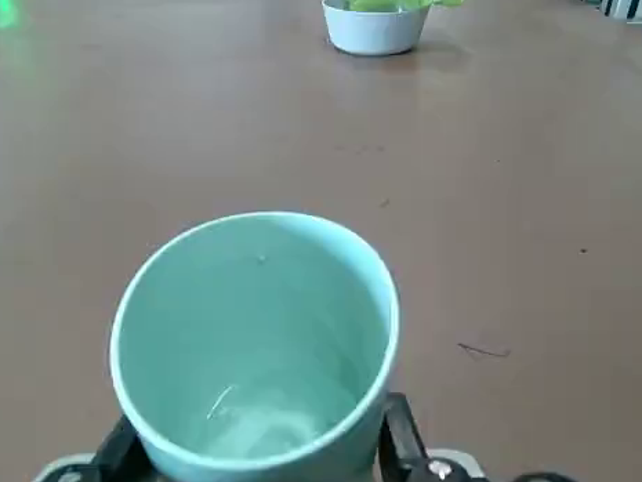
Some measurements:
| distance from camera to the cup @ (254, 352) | 0.167m |
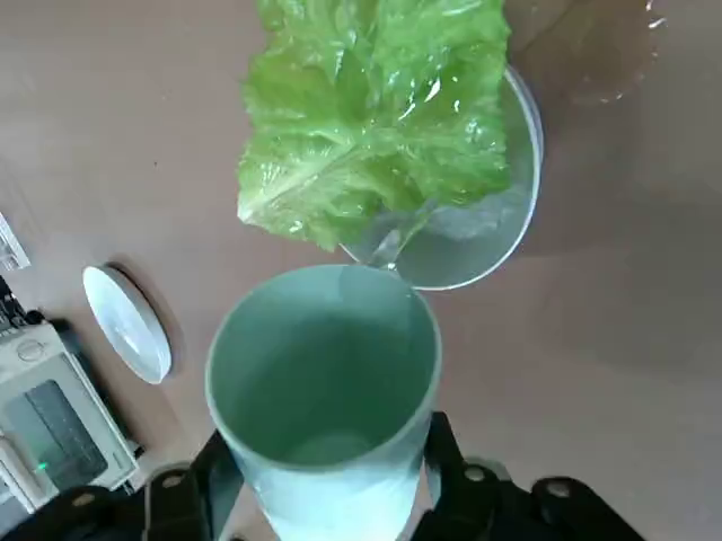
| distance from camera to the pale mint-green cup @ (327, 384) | 0.167m |
